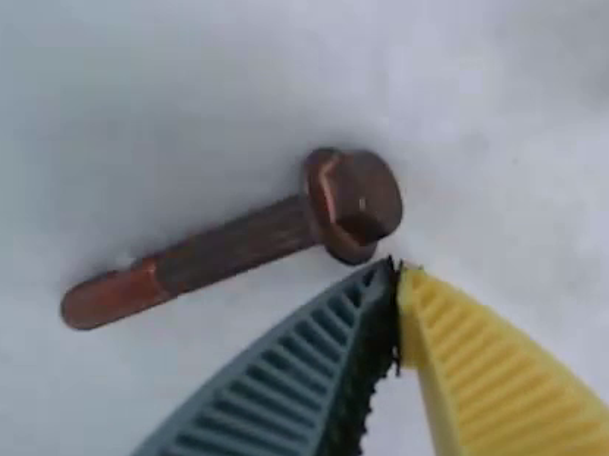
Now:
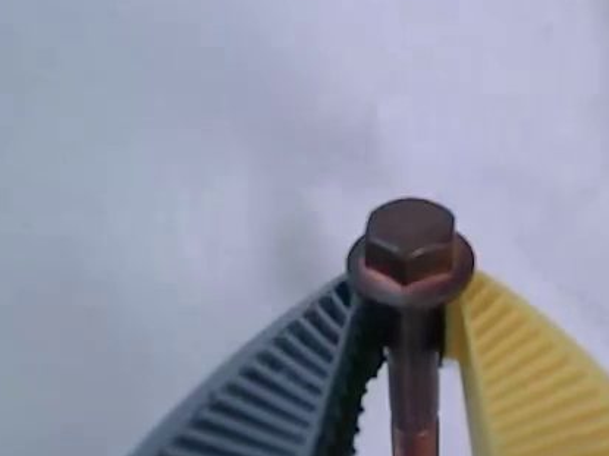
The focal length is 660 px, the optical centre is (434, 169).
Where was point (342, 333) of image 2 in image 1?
on the gripper
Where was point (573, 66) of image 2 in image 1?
out of view
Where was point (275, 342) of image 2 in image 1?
on the gripper
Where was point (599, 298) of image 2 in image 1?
[526, 268]
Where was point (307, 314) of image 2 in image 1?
on the gripper
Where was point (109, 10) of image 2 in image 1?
out of view
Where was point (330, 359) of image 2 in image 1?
on the gripper
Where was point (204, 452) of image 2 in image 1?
on the gripper
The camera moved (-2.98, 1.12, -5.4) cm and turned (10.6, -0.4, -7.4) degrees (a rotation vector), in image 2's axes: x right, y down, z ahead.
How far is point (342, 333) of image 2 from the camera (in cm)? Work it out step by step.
Same point in image 1: it moves with the camera, so can't triangulate
Depth by eye ≈ 10.6 cm
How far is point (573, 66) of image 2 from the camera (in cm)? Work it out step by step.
Same point in image 1: out of view, so can't triangulate
Depth by eye ≈ 16.1 cm
